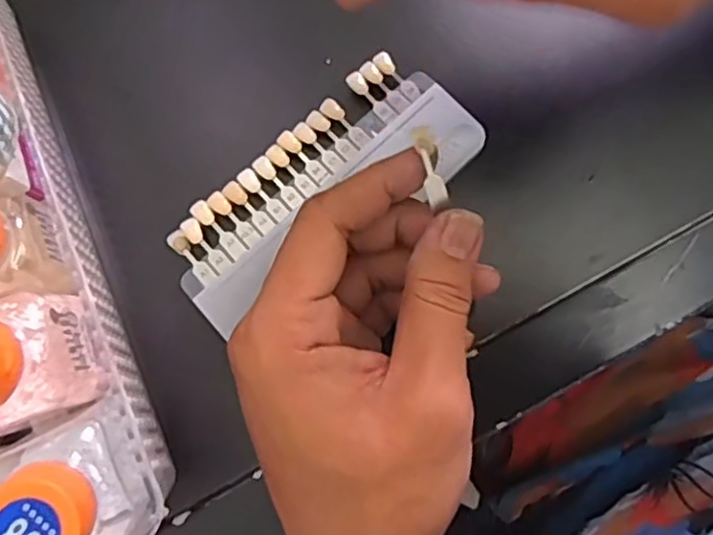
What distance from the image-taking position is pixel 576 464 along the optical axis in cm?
42.9

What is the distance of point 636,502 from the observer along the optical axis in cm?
40.1

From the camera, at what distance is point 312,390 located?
221mm

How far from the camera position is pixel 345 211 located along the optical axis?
231 millimetres

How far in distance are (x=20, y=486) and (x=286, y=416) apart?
0.248ft

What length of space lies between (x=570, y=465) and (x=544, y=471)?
17 millimetres

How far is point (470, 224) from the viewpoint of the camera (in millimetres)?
237

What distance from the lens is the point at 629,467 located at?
1.346 ft

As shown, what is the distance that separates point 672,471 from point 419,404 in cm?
25.7

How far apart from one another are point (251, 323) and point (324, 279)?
28 millimetres

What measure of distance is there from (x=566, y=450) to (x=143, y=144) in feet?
1.474

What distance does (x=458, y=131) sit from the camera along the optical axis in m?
0.307

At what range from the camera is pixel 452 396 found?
22.5 cm

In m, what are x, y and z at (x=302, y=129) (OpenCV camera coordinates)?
(-0.025, -0.067, 0.311)

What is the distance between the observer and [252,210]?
30.8cm

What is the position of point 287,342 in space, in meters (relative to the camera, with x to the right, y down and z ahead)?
(-0.022, 0.022, 0.222)

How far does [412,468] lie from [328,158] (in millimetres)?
147

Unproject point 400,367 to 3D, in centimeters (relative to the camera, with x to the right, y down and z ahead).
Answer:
(1.5, 3.0, 22.9)
